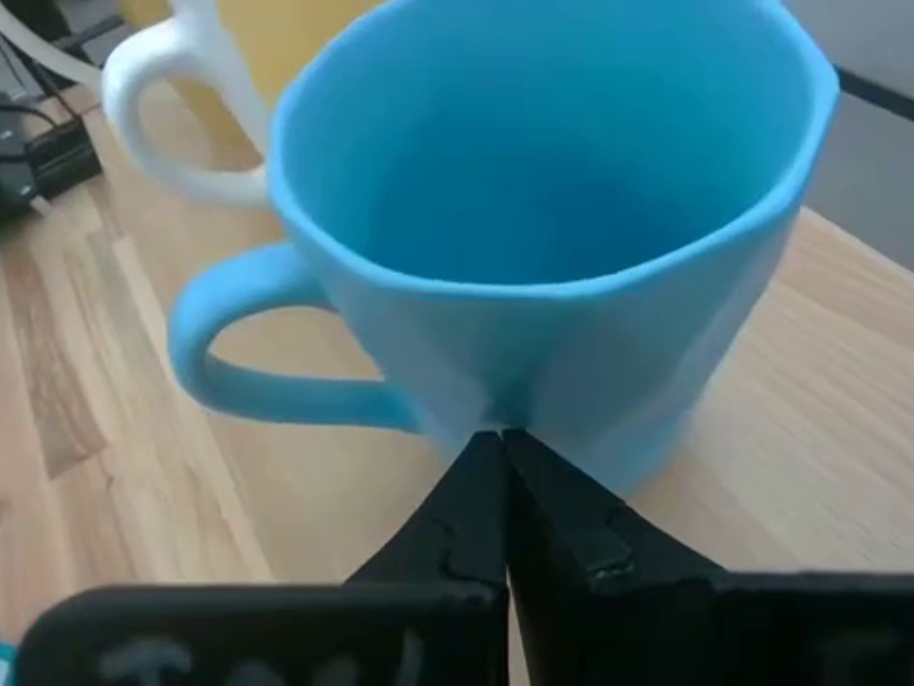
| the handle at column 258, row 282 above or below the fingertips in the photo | above |
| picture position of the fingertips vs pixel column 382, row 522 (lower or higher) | higher |
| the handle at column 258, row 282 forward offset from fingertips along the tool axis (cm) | 1.1 |
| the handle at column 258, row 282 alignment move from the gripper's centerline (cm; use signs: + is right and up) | (-4.2, 2.8) |
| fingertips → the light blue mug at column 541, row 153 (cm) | 6.9 |
